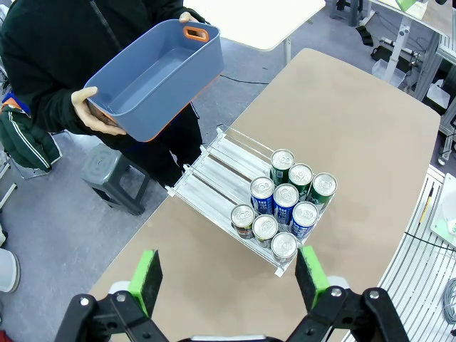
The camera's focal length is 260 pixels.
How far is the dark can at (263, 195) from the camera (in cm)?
52.0
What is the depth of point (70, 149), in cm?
208.5
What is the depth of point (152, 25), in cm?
63.4
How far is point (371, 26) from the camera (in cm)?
225.4
